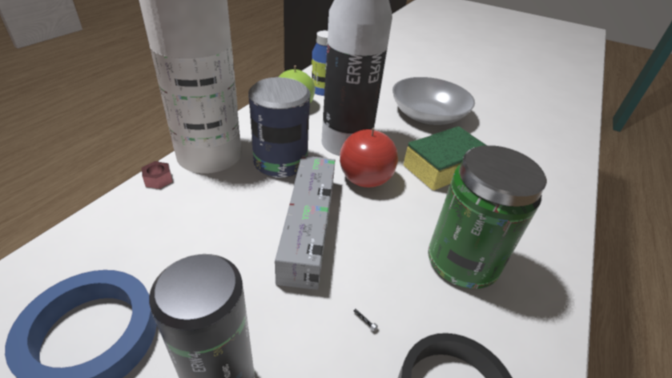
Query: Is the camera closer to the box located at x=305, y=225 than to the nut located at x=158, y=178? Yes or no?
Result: yes
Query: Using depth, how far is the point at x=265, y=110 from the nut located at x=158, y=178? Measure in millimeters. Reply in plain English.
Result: approx 158 millimeters
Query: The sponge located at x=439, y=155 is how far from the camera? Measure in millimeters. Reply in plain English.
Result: 514 millimeters, roughly.
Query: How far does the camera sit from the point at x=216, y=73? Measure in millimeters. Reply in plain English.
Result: 438 millimeters.
